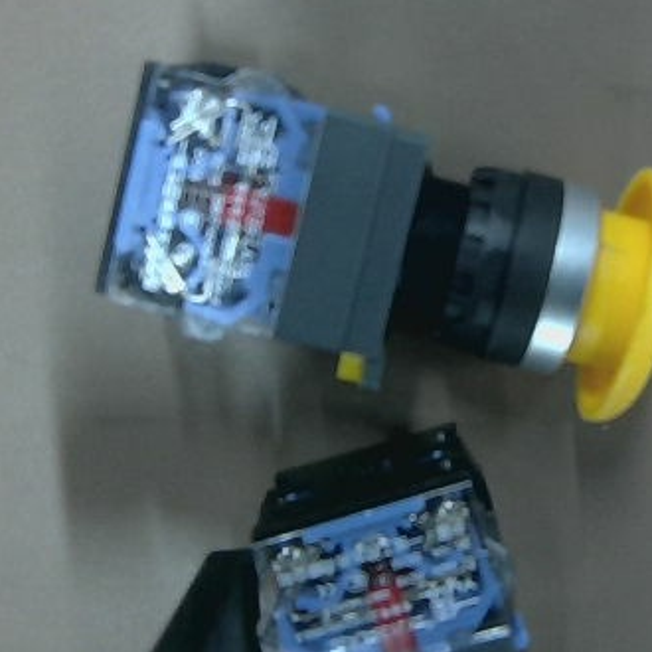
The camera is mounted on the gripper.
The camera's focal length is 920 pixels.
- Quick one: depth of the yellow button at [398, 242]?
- 13 centimetres
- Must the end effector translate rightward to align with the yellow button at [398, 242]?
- No
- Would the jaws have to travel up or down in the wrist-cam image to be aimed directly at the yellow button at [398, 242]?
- Up
